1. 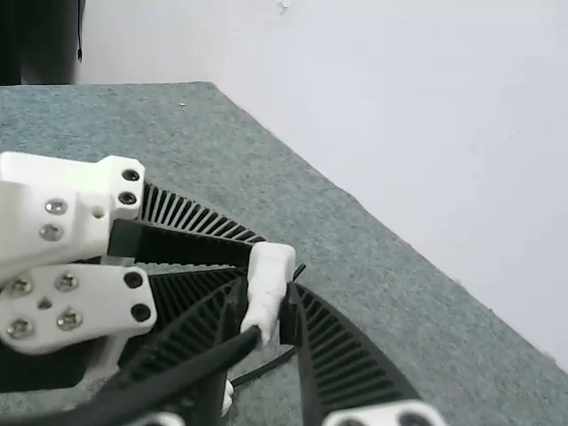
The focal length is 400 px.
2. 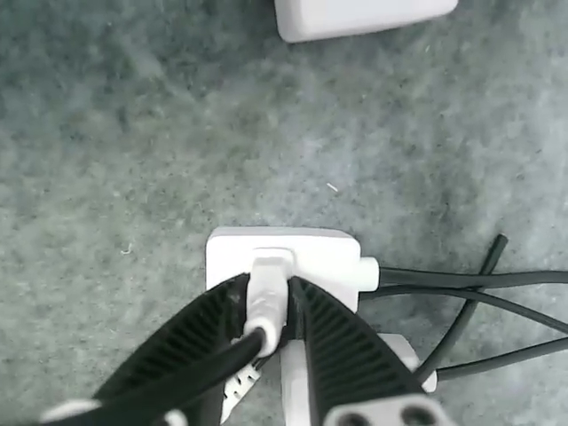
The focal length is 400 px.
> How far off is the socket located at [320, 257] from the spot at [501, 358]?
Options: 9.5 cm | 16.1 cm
9.5 cm
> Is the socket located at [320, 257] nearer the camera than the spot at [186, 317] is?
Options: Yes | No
No
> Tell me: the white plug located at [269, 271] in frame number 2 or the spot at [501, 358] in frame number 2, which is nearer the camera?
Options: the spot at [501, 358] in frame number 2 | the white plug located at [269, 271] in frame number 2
the white plug located at [269, 271] in frame number 2
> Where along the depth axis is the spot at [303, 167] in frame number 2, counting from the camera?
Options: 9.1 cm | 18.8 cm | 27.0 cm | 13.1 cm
13.1 cm
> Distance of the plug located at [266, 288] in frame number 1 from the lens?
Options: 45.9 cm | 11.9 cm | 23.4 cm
11.9 cm
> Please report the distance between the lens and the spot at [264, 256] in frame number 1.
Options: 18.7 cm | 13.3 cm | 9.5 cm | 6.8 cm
13.3 cm
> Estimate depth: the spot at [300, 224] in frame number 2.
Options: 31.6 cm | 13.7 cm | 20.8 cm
13.7 cm
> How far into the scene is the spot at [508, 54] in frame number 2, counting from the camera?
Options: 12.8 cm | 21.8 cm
12.8 cm
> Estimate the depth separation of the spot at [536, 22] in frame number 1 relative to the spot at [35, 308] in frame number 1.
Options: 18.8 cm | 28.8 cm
28.8 cm
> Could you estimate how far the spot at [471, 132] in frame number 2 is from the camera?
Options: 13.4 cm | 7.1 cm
13.4 cm
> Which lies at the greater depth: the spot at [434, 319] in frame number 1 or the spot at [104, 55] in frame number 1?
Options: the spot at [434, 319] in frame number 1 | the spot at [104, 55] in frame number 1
the spot at [104, 55] in frame number 1
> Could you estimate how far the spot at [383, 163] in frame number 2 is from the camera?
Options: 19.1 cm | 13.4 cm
13.4 cm
